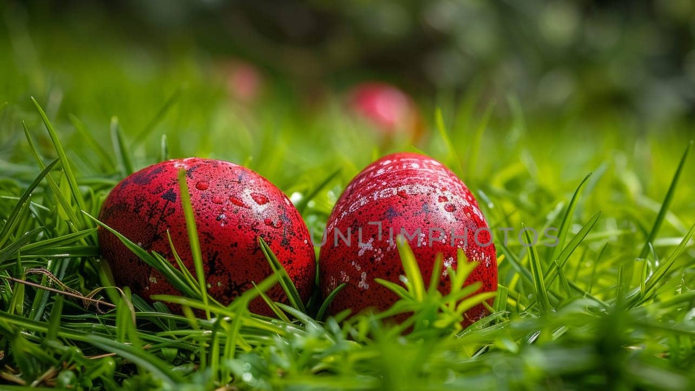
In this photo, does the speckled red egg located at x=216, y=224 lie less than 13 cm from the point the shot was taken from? nope
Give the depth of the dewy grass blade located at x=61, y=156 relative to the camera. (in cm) 20.8 cm
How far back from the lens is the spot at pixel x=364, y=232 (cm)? 20.2 cm
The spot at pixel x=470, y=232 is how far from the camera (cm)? 20.5 cm
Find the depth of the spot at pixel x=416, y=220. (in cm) 20.0 cm
